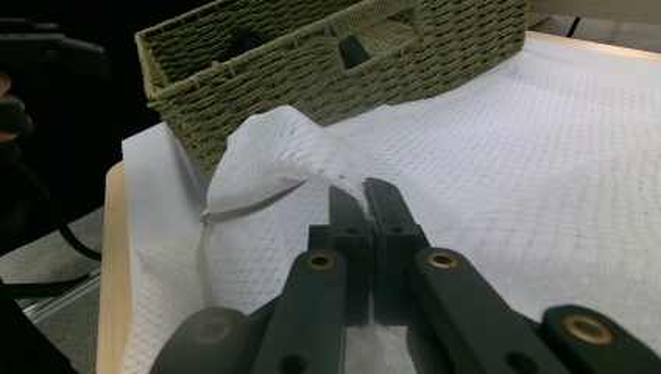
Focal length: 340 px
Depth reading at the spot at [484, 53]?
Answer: Roughly 35.8 cm.
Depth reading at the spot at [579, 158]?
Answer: Roughly 25.2 cm.
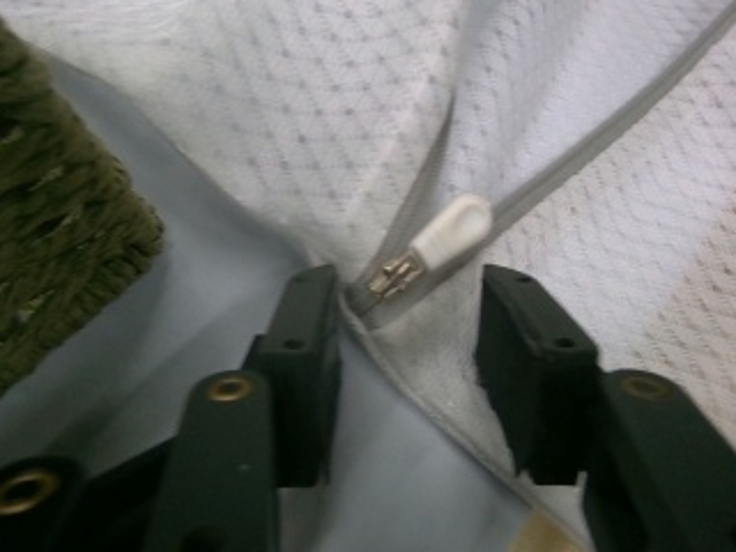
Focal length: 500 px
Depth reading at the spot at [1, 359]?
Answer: Roughly 9.3 cm.
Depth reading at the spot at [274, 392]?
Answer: Roughly 6.9 cm.
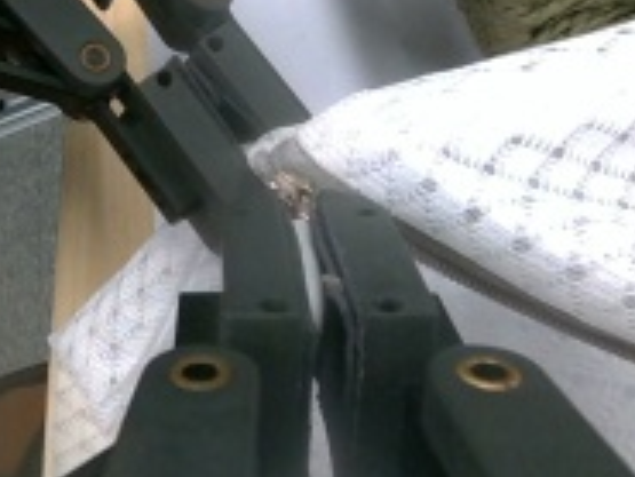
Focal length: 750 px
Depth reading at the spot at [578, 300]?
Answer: Roughly 9.6 cm.
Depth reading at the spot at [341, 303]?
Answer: Roughly 8.0 cm.
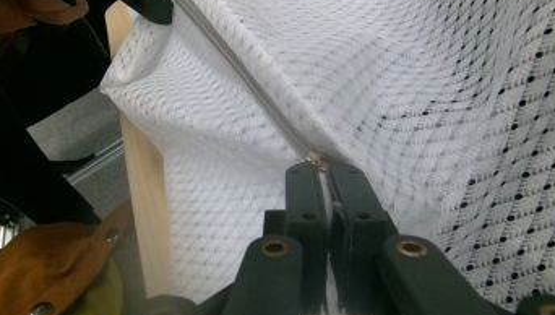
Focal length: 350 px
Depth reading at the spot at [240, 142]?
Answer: Roughly 16.4 cm.
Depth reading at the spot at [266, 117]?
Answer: Roughly 16.0 cm.
